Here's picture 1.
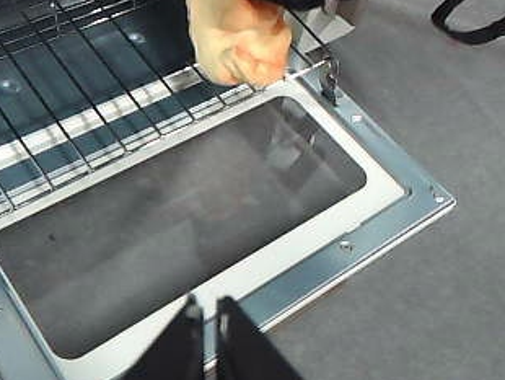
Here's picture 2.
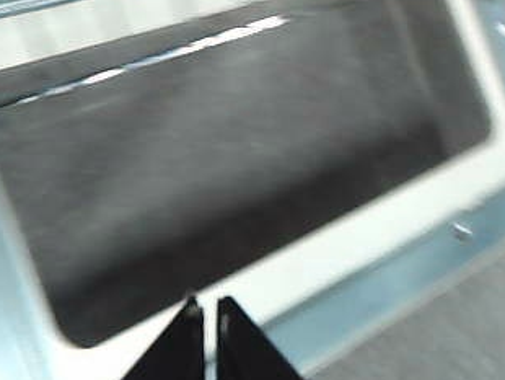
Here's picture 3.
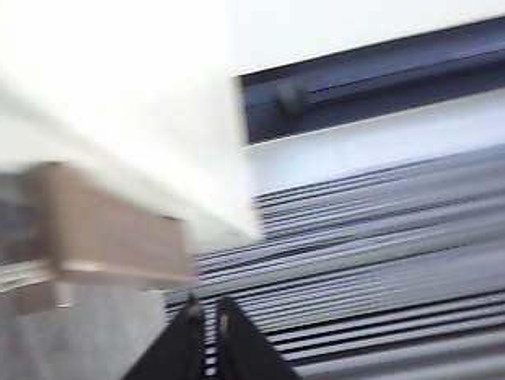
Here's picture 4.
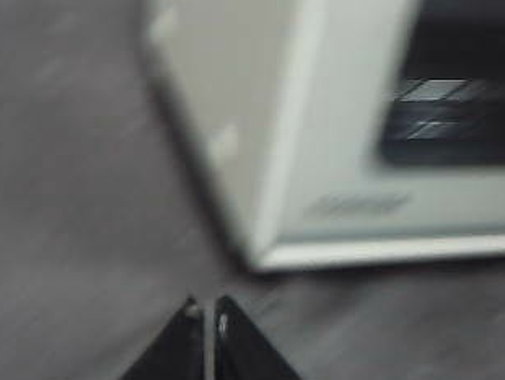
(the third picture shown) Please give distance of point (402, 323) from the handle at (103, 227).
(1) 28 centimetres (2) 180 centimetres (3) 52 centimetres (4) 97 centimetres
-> 2
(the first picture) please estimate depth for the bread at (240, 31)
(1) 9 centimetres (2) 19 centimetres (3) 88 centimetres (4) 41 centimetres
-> 4
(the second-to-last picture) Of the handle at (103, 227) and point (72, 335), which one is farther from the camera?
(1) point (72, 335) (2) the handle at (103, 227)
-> 1
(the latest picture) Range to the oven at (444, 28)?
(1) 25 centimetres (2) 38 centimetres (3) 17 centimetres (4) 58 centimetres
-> 1
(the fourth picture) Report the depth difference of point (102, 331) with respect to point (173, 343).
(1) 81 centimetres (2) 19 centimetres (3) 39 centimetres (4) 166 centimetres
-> 2
